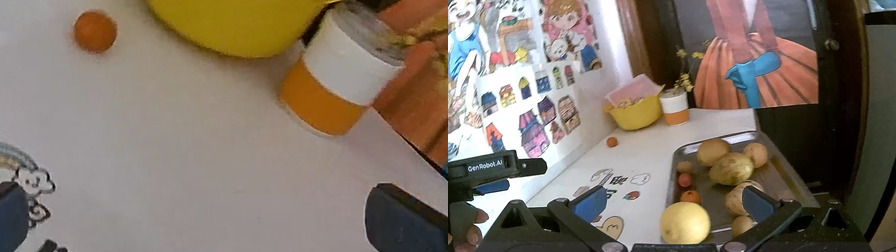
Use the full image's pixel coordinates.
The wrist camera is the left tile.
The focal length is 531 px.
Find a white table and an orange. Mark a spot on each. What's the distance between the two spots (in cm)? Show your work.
White table: at (193, 136), depth ~ 37.0 cm
Orange: at (95, 32), depth ~ 38.6 cm
Offset in the image plane ~ 10.3 cm
Depth offset = 38.6 - 37.0 = 1.6 cm
Straight-line distance = sqrt(offset in the image plane**2 + depth offset**2) = sqrt(10.3**2 + 1.6**2) = 10.4 cm
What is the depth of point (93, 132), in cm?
32.1
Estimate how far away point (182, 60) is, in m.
0.452
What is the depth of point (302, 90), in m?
0.456
